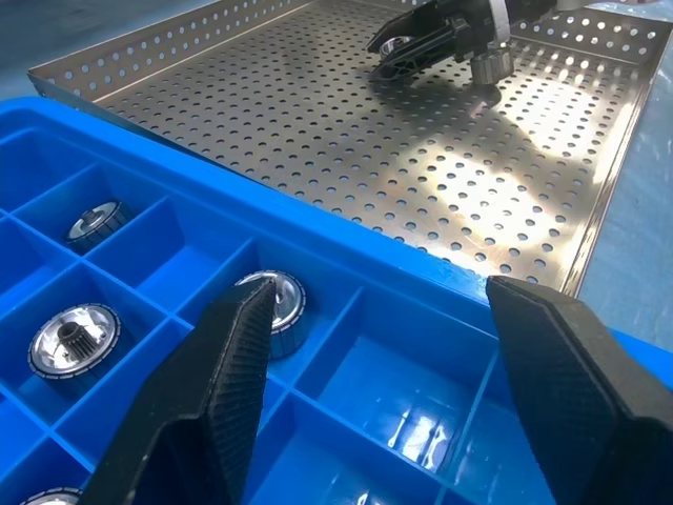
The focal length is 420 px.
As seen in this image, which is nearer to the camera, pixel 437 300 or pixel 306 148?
pixel 437 300

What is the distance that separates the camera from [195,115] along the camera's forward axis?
0.34 metres

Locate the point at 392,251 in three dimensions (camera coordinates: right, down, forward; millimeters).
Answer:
(21, -1, 155)

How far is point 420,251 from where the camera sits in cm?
15.4

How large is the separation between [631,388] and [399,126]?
0.940 ft

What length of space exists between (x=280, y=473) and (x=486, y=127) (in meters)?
0.28

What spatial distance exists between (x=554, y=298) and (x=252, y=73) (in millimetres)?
382

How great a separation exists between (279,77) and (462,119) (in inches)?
6.81

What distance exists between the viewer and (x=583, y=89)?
1.169 feet

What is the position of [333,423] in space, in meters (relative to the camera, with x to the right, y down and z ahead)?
(-0.001, 0.056, 0.137)

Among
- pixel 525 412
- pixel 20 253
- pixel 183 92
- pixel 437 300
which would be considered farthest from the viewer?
pixel 183 92

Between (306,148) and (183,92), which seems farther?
(183,92)

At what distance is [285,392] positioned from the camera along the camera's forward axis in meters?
0.14

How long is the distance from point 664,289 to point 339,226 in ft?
0.55

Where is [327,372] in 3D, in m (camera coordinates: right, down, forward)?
(-0.004, 0.048, 0.167)

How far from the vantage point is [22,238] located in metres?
0.20

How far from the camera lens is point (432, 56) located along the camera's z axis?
35.3cm

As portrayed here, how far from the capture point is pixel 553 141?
303 mm

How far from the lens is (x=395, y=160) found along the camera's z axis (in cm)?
29.0

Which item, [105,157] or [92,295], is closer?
[92,295]

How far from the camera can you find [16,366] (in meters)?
0.17

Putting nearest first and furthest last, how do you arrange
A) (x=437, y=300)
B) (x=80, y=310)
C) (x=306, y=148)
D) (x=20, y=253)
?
(x=437, y=300), (x=80, y=310), (x=20, y=253), (x=306, y=148)
